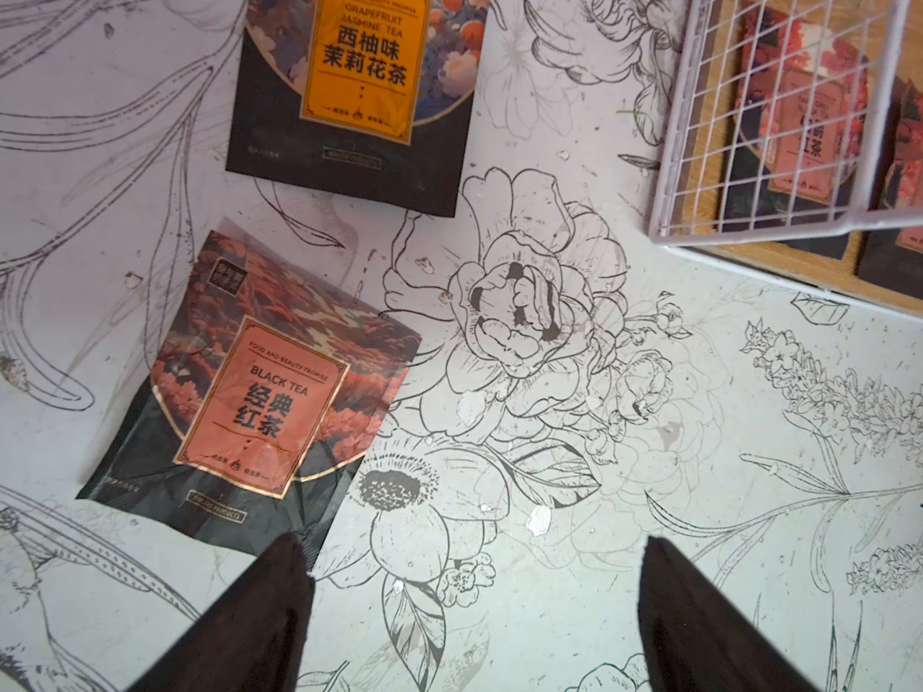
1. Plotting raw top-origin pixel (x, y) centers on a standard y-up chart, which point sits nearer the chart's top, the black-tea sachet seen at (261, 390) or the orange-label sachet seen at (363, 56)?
The black-tea sachet
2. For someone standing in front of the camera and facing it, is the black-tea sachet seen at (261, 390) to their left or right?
Right
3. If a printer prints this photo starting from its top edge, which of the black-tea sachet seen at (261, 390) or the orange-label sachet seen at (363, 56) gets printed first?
The orange-label sachet
